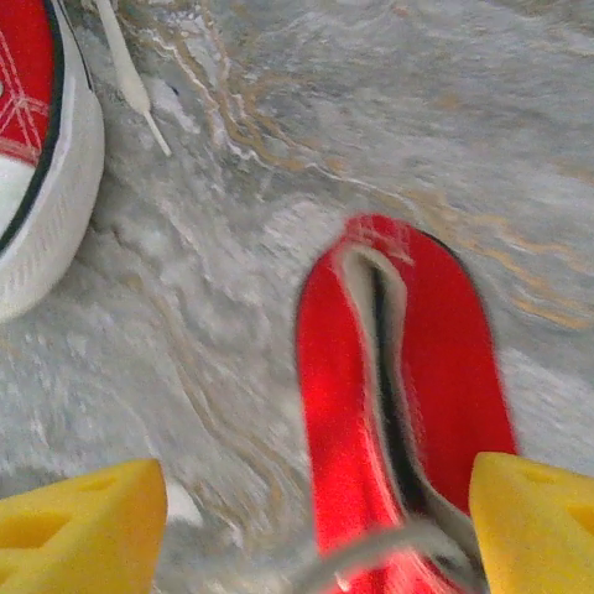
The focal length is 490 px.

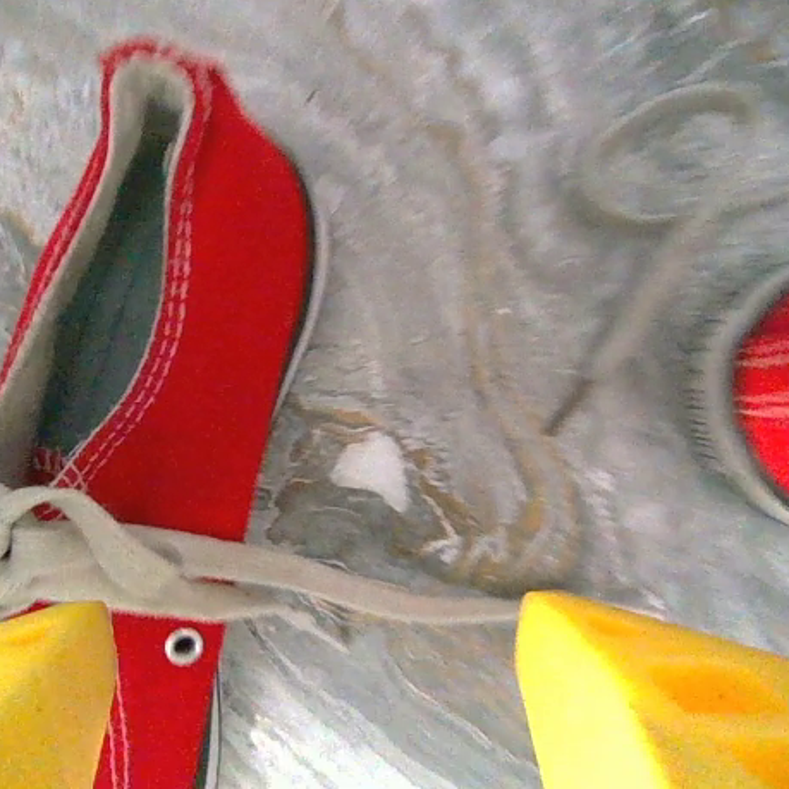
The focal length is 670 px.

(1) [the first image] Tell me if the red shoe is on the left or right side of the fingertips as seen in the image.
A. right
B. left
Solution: A.
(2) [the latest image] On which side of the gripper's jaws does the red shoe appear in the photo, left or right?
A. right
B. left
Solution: A.
